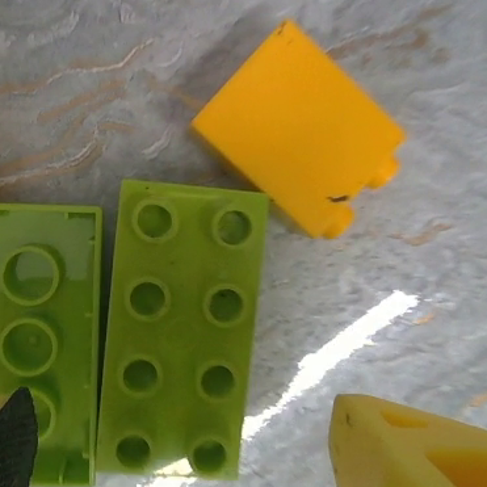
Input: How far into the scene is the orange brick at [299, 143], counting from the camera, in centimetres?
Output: 11.3 centimetres.
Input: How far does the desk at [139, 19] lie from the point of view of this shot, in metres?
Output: 0.124 metres.
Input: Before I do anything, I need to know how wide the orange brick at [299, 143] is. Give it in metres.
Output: 0.038 metres.
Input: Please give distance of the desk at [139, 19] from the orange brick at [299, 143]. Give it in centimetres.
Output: 4.9 centimetres.
